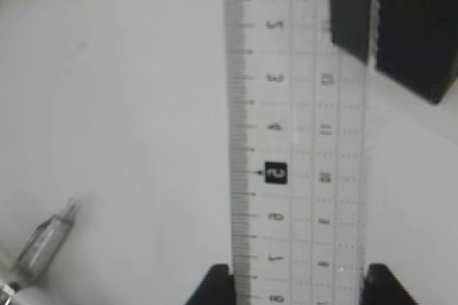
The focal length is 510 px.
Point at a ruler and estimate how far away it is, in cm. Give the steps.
Pixel: (297, 90)
Opposite edges: (232, 192), (363, 188)
Span in pixels = √((363 − 232)² + (192 − 188)²) = 131 px
True span ≈ 2.8 cm
Depth = focal length × true span / span in pixels = 510 × 2.8 / 131 = 10.9 cm
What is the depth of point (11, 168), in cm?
29.1
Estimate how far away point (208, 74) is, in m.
0.296
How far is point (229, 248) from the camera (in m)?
0.265
